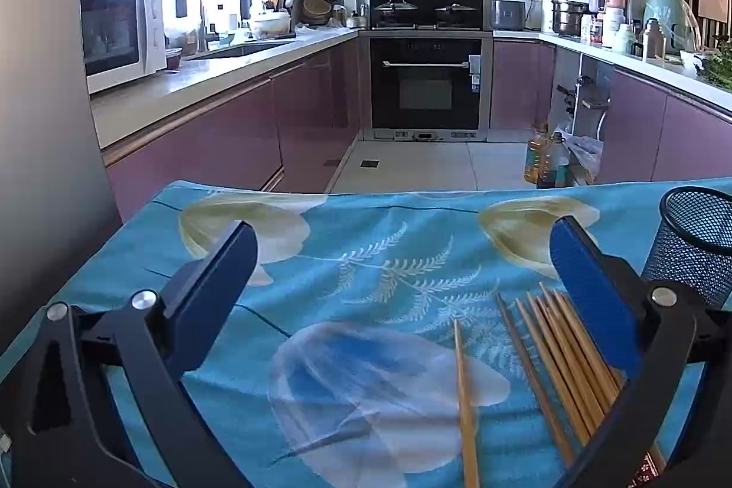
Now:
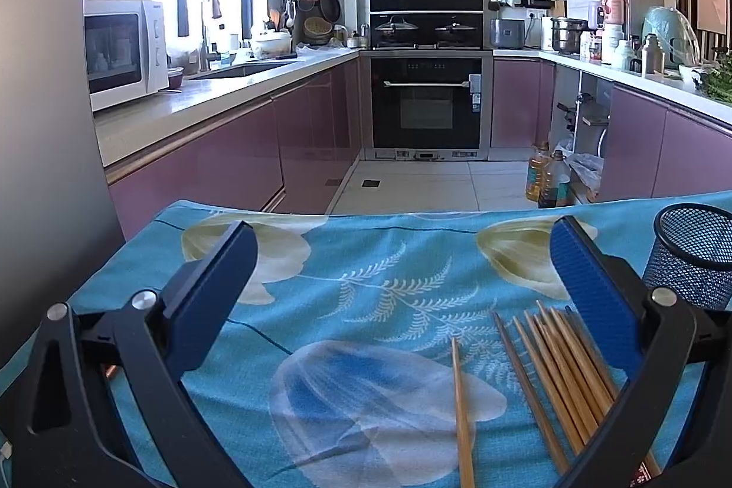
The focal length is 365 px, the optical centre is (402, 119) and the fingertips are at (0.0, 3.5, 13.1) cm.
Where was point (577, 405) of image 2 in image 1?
[582, 391]
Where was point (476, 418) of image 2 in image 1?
[479, 402]
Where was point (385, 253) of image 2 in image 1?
[386, 232]
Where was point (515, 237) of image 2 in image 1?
[517, 217]
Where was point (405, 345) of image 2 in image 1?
[406, 327]
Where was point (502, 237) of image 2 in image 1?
[504, 216]
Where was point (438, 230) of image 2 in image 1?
[440, 209]
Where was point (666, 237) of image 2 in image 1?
[671, 219]
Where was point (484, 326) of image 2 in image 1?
[486, 308]
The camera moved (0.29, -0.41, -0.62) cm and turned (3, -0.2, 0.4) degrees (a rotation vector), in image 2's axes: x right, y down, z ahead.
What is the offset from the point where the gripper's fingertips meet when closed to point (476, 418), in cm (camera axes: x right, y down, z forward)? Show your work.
In image 1: (479, 402)
Lens distortion: too large to triangulate
Estimated depth ≈ 16.2 cm
Right of the camera ≈ 4.5 cm
Down from the camera ≈ 18.2 cm
From the fingertips = (right, down, depth) - fingertips = (4.5, 18.2, 16.2) - (0.0, 3.5, 13.1) = (4.5, 14.7, 3.1) cm
Between the fingers? no
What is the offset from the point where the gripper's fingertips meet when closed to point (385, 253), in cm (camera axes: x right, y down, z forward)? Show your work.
In image 1: (386, 232)
Lens distortion: small
With the camera's turn undone = (386, 232) rotated by (-3, 0.2, -0.4) degrees = (388, 253)
Disparity in x = 388 - 385 = 3 px, too small to triangulate
Estimated depth ≈ 33.0 cm
Right of the camera ≈ -1.6 cm
Down from the camera ≈ 12.7 cm
From the fingertips = (right, down, depth) - fingertips = (-1.6, 12.7, 33.0) - (0.0, 3.5, 13.1) = (-1.6, 9.2, 19.9) cm
Between the fingers? no
